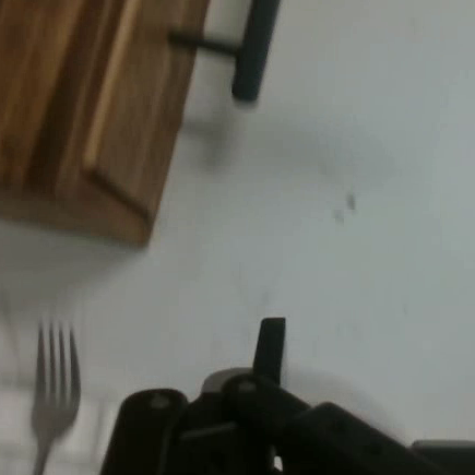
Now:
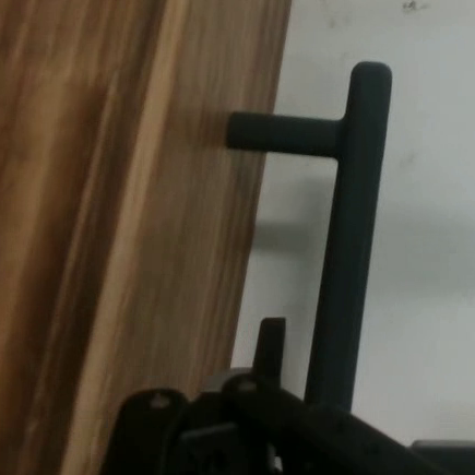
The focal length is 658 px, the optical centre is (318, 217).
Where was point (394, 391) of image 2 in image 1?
[300, 48]
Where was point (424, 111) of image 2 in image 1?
out of view
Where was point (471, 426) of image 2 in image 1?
[343, 68]
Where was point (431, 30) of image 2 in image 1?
out of view
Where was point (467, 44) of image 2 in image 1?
out of view
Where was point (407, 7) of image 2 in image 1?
out of view
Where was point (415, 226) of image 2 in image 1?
out of view
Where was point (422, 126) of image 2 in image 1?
out of view
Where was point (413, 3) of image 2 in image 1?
out of view
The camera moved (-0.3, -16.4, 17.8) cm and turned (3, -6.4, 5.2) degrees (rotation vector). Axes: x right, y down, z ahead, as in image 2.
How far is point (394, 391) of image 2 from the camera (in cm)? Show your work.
Same point in image 1: (300, 48)
Lens distortion: small
Without the rotation = (300, 48) rotated by (-3, 6.4, -5.2) degrees = (360, 83)
Parallax in y = 83 - 391 = -308 px
Pixels from centre = 83 - 217 = -134 px
Depth = (focal length * move down - pixels from centre * move ahead) / parallax = (658 * (-16.4) - (-134) * 17.8) / (-308) = (-10791.2 - (-2385.2)) / (-308) = -8406 / (-308) = 27.3 cm
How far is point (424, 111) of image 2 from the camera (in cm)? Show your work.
Same point in image 1: out of view, so can't triangulate
Estimated depth ~ 30.5 cm
